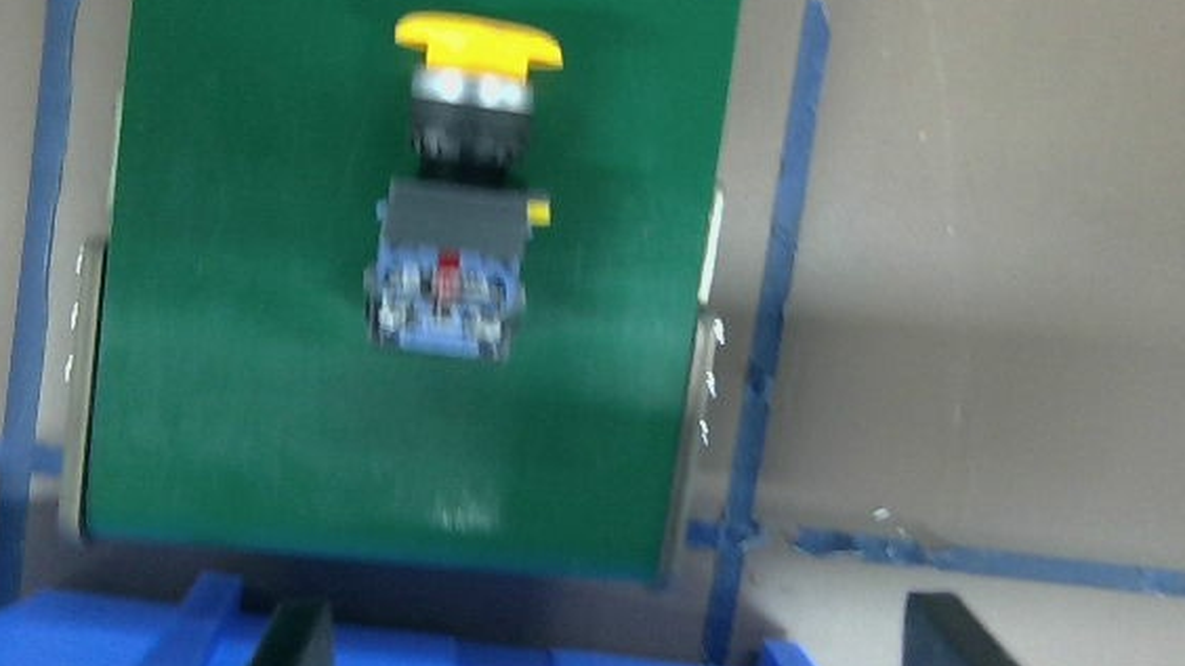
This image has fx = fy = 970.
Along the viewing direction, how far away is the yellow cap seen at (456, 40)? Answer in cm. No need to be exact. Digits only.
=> 23
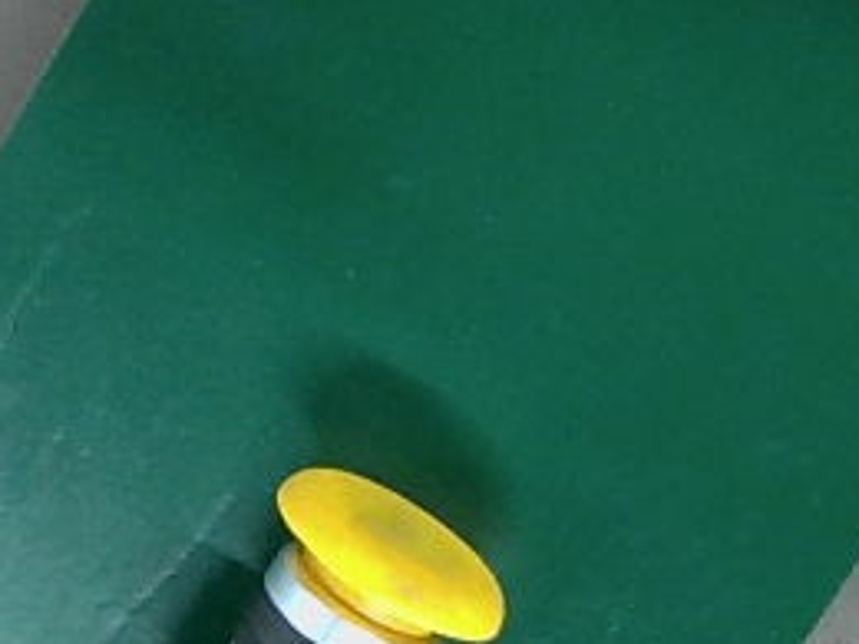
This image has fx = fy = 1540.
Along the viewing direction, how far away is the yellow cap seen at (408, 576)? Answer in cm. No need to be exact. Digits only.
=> 23
